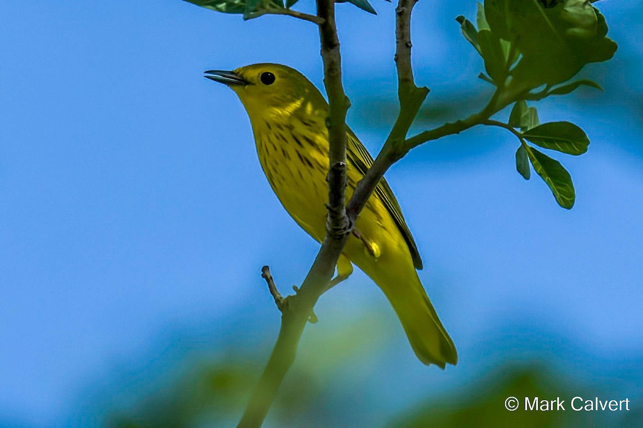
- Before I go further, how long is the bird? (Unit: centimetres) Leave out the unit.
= 11.5
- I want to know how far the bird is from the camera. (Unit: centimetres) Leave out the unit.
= 34.2
